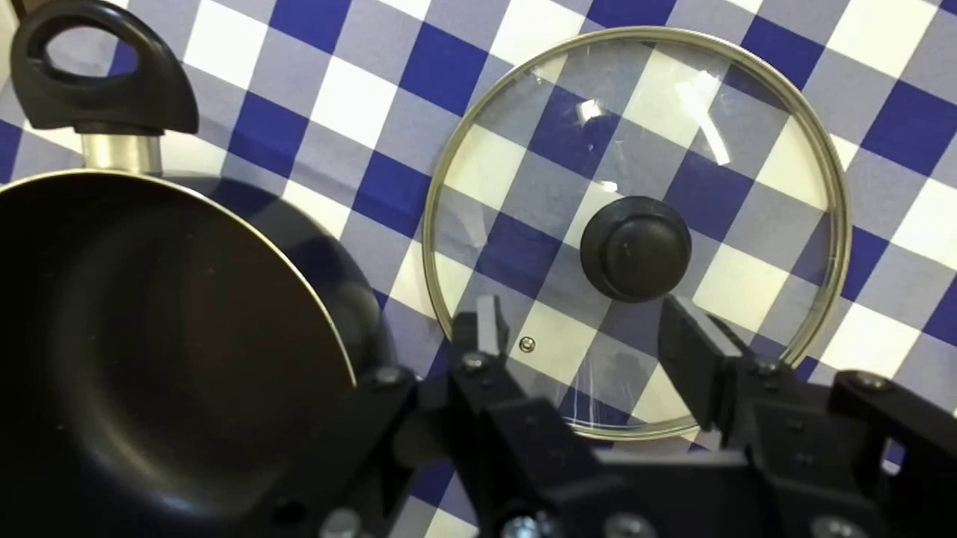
What would you say the width of the dark round knob @ (636, 237) is? Round it. About 0.06 m.
how far the dark round knob @ (636, 237) from the lid @ (639, 180)
Round it. About 0.06 m.
